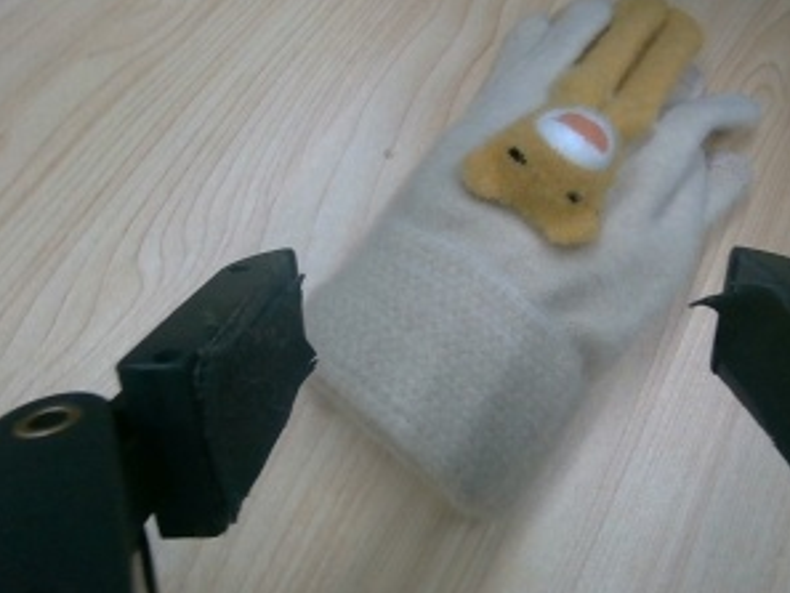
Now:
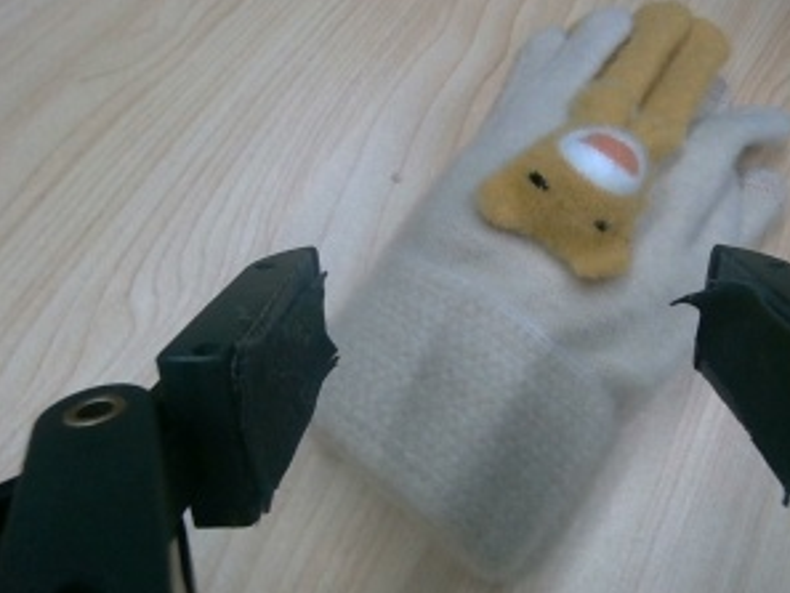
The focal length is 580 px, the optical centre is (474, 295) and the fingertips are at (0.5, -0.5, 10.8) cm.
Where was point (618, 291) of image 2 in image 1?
[588, 257]
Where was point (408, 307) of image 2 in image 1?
[397, 267]
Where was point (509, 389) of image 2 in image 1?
[487, 342]
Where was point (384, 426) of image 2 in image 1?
[374, 373]
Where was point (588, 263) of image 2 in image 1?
[561, 231]
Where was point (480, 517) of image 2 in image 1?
[458, 455]
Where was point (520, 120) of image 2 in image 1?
[503, 101]
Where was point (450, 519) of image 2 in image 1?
[432, 456]
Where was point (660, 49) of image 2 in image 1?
[638, 37]
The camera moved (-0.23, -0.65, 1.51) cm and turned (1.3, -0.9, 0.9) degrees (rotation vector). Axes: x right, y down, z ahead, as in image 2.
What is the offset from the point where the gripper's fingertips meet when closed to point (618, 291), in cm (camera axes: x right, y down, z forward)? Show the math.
Match in image 1: (588, 257)
Lens distortion: small
Corrected for the turn = (588, 257) rotated by (-1.3, 0.9, -0.9) degrees = (597, 268)
Shift in y = 268 − 291 = -23 px
Pixels from centre = 268 − 295 = -27 px
Depth = (focal length × move down − pixels from centre × move ahead) / shift = (580 × (-0.65) − (-27) × 1.51) / (-23) = (-377 − (-40.77)) / (-23) = -336.23 / (-23) = 14.6 cm
Right of the camera = (x − centre x) × depth / focal length = (618 − 474) × 14.6 / 580 = 3.6 cm
Down from the camera = (y − centre y) × depth / focal length = (291 − 295) × 14.6 / 580 = -0.1 cm
From the fingertips = (right, down, depth) − fingertips = (3.6, -0.1, 14.6) − (0.5, -0.5, 10.8) = (3.1, 0.4, 3.8) cm
Between the fingers? no
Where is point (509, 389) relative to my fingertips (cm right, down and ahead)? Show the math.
Match in image 1: (487, 342)
Lens distortion: small
Corrected for the turn = (487, 342) rotated by (-1.3, 0.9, -0.9) degrees = (497, 355)
Shift in y = 355 − 389 = -34 px
Pixels from centre = 355 − 295 = 60 px
Depth = (focal length × move down − pixels from centre × move ahead) / shift = (580 × (-0.65) − 60 × 1.51) / (-34) = (-377 − 90.6) / (-34) = -467.6 / (-34) = 13.8 cm
Right of the camera = (x − centre x) × depth / focal length = (509 − 474) × 13.8 / 580 = 0.8 cm
Down from the camera = (y − centre y) × depth / focal length = (389 − 295) × 13.8 / 580 = 2.2 cm
From the fingertips = (right, down, depth) − fingertips = (0.8, 2.2, 13.8) − (0.5, -0.5, 10.8) = (0.3, 2.7, 3.0) cm
Between the fingers? no
